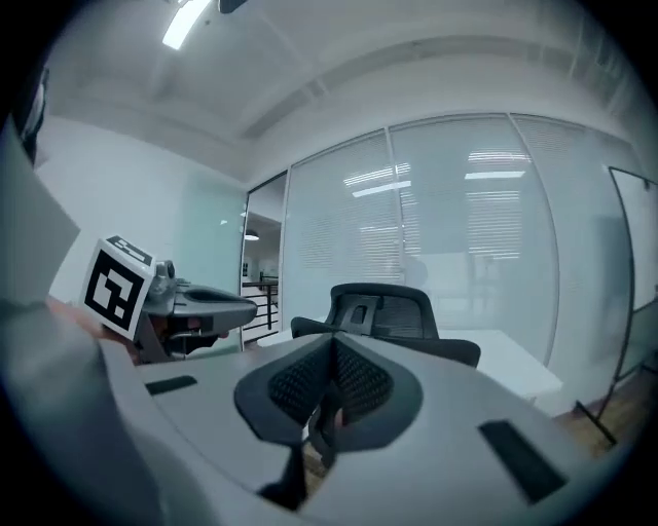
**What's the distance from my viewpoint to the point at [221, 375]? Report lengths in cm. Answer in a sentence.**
The distance between the lens and the point at [221, 375] is 5.0 centimeters.

